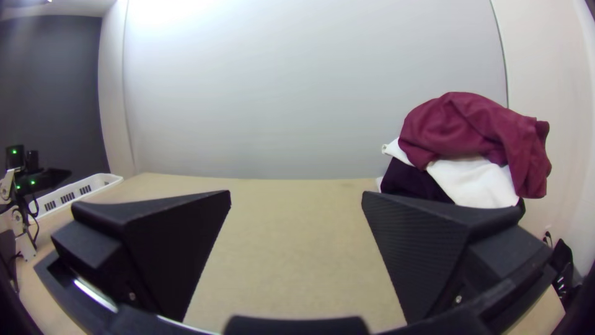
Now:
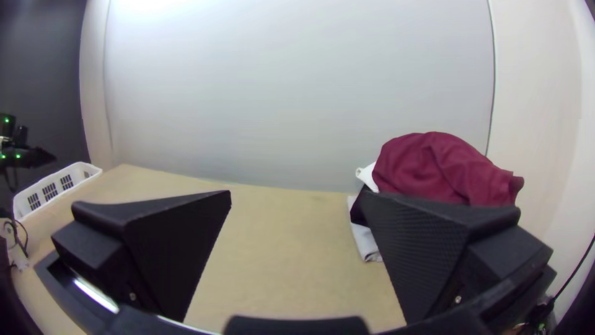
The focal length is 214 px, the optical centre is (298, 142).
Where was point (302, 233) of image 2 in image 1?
[331, 213]
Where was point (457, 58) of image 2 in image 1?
[465, 36]
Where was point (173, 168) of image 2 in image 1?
[195, 173]
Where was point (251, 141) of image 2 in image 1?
[273, 137]
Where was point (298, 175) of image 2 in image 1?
[322, 169]
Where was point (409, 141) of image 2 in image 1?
[430, 103]
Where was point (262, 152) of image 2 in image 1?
[285, 147]
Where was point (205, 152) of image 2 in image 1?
[227, 153]
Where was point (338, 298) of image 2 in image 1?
[376, 272]
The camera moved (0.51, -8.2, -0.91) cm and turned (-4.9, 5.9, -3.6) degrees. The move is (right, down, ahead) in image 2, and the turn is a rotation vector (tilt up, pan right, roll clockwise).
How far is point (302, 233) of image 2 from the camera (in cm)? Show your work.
Match in image 1: (331, 213)
Lens distortion: too large to triangulate
Depth by eye: about 40.8 cm
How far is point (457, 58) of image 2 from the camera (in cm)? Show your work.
Match in image 1: (465, 36)
Lens distortion: too large to triangulate
Depth by eye: about 49.7 cm
